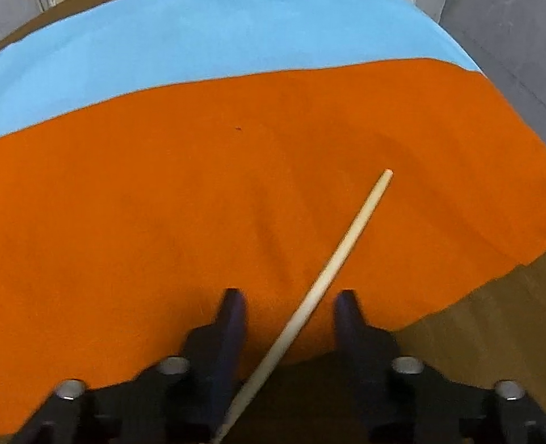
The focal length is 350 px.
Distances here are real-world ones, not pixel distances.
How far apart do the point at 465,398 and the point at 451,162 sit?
5.21 inches

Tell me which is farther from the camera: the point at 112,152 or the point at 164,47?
the point at 164,47

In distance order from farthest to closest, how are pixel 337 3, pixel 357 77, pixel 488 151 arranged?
pixel 337 3 → pixel 357 77 → pixel 488 151

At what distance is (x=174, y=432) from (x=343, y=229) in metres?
0.099

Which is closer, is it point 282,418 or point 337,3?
point 282,418

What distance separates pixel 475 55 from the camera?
649mm

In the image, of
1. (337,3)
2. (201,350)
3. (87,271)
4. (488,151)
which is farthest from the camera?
(337,3)

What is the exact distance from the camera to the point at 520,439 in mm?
50

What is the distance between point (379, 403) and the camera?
0.071m

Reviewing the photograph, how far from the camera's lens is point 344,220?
0.141 m

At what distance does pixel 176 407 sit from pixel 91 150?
0.420 ft

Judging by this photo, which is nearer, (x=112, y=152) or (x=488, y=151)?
(x=112, y=152)

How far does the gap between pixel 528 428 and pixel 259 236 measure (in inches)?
4.35

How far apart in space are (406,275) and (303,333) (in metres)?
0.047

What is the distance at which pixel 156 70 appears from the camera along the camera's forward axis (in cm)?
18.7

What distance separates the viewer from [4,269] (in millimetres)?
116

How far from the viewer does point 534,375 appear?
100mm

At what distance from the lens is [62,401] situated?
64 mm

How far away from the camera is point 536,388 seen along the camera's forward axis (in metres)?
0.097

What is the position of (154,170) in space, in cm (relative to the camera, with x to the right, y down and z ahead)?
(-5.2, -2.2, 14.8)

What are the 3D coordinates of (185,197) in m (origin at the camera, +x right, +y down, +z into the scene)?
(-0.036, -0.010, 0.141)

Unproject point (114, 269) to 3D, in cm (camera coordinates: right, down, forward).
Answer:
(-6.0, 1.8, 12.2)

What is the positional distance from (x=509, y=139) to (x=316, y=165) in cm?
13.8
